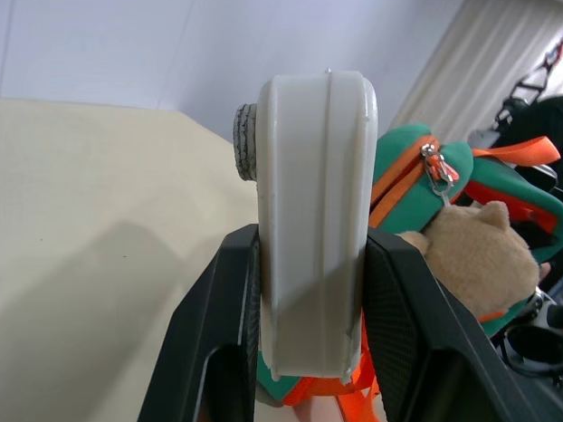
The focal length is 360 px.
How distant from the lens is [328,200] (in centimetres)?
8.2

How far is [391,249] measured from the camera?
77mm

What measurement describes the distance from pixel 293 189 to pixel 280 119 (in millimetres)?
17

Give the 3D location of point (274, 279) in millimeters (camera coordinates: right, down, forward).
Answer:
(-2, 17, 87)

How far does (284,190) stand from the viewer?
8.3 centimetres

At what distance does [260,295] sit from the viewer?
0.089m

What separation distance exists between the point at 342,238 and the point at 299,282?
0.051ft

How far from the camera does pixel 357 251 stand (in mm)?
84

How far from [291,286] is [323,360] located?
25mm

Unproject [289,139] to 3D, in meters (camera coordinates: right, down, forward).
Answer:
(0.002, -0.017, 0.083)

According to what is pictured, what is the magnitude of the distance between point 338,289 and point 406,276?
0.071 feet

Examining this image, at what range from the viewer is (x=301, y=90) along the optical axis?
84 millimetres

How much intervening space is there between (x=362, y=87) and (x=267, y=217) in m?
0.038

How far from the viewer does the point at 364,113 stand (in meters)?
0.081

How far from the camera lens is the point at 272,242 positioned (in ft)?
0.279

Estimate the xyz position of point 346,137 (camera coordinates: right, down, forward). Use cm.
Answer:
(1.5, -1.7, 8.1)

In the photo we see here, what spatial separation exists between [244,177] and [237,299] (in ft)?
0.129

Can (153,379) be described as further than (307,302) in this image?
No

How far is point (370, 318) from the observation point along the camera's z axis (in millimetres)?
82
